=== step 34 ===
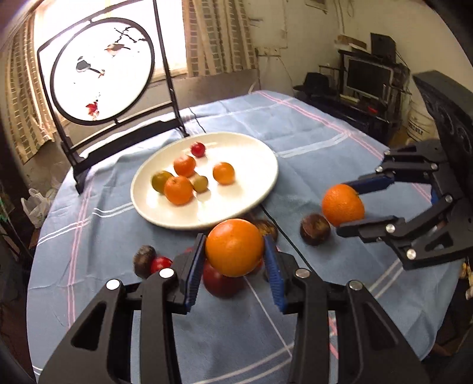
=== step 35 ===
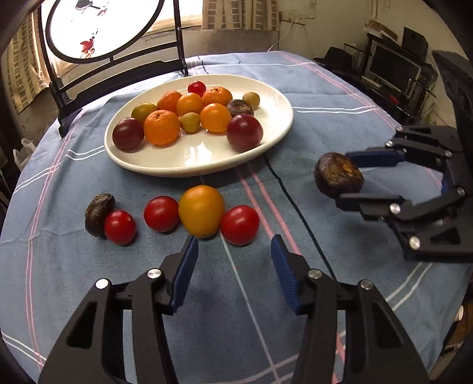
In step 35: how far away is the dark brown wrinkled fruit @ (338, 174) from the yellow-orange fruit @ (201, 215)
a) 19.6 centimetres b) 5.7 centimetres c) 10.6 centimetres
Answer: c) 10.6 centimetres
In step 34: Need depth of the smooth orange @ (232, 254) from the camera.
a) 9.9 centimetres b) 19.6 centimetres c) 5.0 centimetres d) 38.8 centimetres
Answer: a) 9.9 centimetres
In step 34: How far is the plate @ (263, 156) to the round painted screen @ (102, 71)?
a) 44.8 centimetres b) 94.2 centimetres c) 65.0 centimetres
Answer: a) 44.8 centimetres
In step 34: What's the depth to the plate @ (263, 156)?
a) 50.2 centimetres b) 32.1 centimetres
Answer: b) 32.1 centimetres
